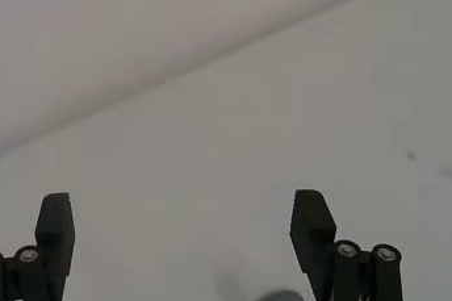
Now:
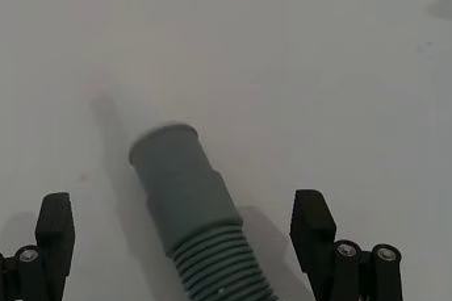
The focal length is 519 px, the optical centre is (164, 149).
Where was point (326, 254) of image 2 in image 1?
on the gripper
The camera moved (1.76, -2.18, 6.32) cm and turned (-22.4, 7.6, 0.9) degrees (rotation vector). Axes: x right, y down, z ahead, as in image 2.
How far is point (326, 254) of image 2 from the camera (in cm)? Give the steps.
Match in image 1: it moves with the camera, so can't triangulate
Depth by eye ≈ 14.9 cm
